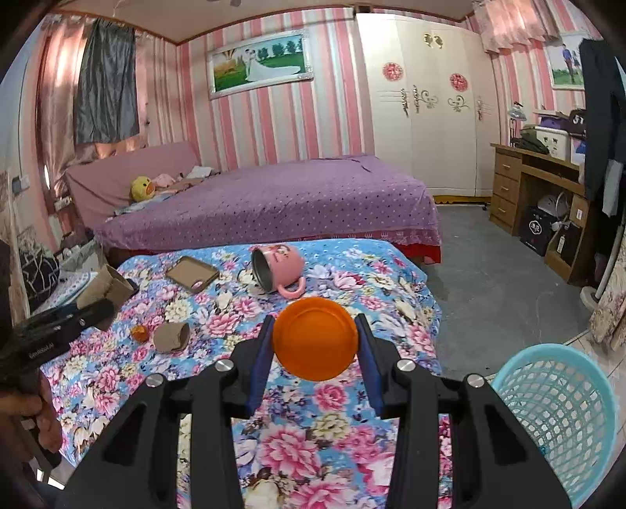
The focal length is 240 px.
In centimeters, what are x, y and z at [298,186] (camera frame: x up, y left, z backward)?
(35.5, 7.4, -117.4)

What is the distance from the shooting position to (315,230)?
1.063m

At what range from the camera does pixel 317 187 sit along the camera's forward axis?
3.661 ft

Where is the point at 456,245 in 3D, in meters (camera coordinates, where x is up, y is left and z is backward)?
(0.081, -0.985, -1.459)

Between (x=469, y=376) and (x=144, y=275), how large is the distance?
633mm

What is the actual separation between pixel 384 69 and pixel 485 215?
1.734 m

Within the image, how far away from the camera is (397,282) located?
0.386m

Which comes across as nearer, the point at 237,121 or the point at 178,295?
the point at 178,295

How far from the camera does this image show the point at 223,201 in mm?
1121

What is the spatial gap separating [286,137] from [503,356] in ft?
9.448

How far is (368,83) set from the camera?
5.904 feet

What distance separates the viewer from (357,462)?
0.153m

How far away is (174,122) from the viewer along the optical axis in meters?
2.324

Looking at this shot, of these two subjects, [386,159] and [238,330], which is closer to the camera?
[238,330]

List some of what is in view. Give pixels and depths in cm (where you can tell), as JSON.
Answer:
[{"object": "wooden desk", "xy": [536, 184]}, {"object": "small orange scrap", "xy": [139, 334], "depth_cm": 29.9}, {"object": "orange plastic lid", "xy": [315, 339], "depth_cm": 10.2}, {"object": "tipped pink mug", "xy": [278, 268], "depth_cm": 37.0}, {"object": "light blue mesh basket", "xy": [556, 415]}, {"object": "purple bed", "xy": [274, 208], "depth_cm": 103.9}]

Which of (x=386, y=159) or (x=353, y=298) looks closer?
(x=353, y=298)

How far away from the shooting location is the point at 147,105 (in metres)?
1.678

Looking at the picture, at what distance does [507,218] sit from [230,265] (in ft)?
6.975
